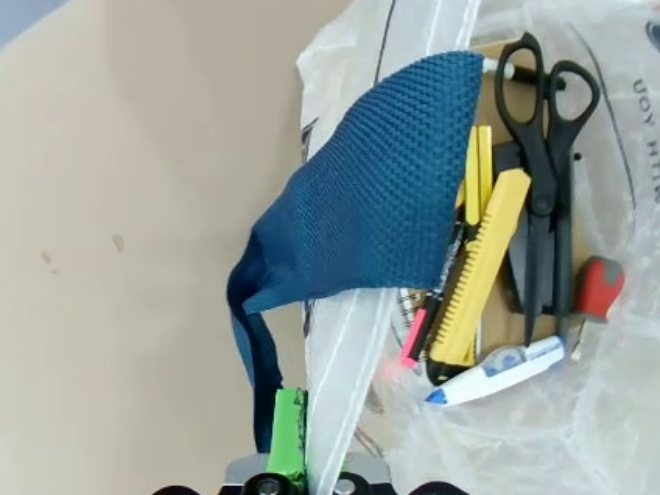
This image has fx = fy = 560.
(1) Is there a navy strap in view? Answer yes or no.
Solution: Yes.
